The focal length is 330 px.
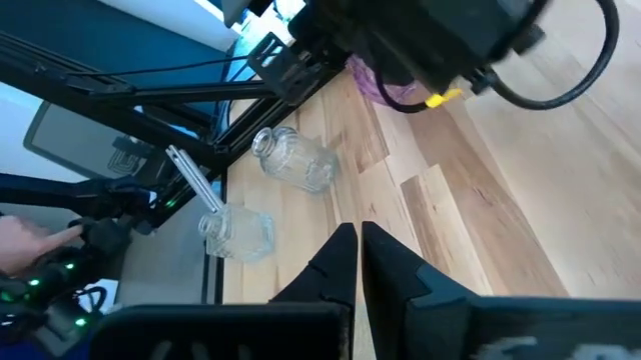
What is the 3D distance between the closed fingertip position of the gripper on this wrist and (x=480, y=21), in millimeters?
97

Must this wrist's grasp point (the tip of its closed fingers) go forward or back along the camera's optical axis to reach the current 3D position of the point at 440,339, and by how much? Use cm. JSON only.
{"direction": "back", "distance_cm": 6.4}

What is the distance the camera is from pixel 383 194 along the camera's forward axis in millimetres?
341

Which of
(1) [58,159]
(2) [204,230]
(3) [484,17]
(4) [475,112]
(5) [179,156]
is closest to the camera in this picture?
(3) [484,17]

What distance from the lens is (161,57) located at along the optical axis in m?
2.974

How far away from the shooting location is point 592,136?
0.231 metres

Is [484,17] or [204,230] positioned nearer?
[484,17]

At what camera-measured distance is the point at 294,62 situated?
9.99 inches

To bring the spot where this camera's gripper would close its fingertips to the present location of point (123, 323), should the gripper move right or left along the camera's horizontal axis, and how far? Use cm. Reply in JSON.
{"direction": "left", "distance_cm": 3.3}

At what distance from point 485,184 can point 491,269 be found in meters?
0.070

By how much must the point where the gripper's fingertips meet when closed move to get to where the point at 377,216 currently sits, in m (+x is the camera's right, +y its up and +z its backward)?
(0.042, -0.019, -0.228)

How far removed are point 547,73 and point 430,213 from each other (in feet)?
0.499

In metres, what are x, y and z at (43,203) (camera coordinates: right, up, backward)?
(-0.510, -0.042, -0.580)

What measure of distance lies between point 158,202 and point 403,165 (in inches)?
23.28

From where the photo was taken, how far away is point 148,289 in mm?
2643

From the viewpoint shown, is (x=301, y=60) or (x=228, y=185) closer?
(x=301, y=60)

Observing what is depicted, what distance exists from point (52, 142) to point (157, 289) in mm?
1327

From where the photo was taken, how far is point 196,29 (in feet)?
10.424

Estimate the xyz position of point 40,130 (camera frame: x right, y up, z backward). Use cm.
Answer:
(-152.2, 26.5, -171.2)

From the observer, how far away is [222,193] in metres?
0.589

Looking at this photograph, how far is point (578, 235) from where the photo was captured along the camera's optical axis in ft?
0.710

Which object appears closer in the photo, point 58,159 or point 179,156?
point 179,156

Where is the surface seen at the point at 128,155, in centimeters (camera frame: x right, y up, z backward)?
(-120.3, 15.1, -196.6)

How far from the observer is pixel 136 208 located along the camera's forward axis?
69.5 centimetres

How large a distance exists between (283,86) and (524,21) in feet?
0.557

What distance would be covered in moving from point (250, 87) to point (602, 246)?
1.429 ft

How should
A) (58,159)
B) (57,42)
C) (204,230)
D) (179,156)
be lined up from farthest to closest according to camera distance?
(57,42) → (58,159) → (179,156) → (204,230)
